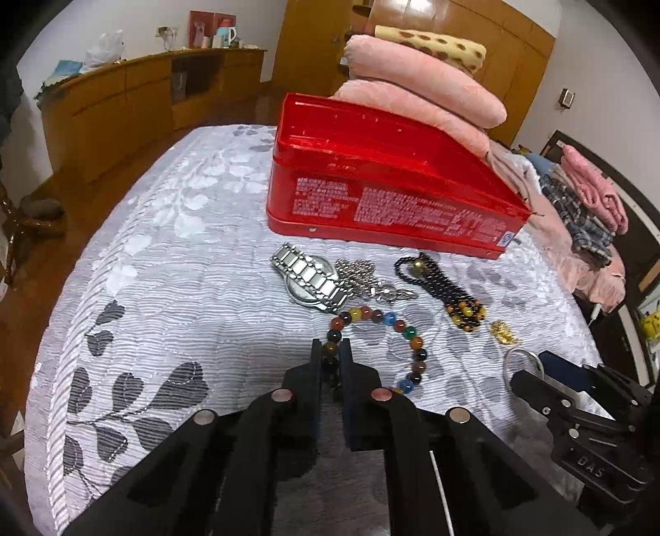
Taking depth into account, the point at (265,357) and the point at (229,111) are 242.7 cm apart.
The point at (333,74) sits 265.1 cm from the camera.
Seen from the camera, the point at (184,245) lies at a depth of 15.4 cm.
